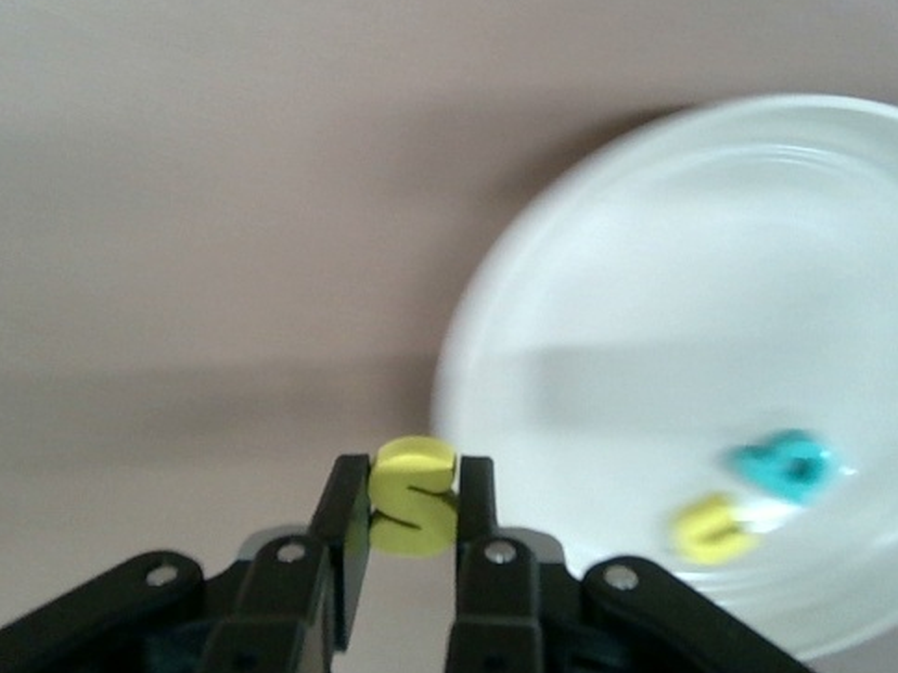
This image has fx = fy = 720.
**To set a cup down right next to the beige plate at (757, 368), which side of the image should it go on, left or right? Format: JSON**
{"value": "right"}

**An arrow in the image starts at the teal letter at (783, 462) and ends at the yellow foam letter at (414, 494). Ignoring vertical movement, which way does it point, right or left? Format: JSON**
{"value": "left"}

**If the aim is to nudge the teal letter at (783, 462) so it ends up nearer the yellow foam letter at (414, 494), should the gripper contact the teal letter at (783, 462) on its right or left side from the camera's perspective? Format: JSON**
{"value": "right"}

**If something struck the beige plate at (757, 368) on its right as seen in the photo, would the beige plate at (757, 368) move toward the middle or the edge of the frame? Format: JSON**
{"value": "the middle"}

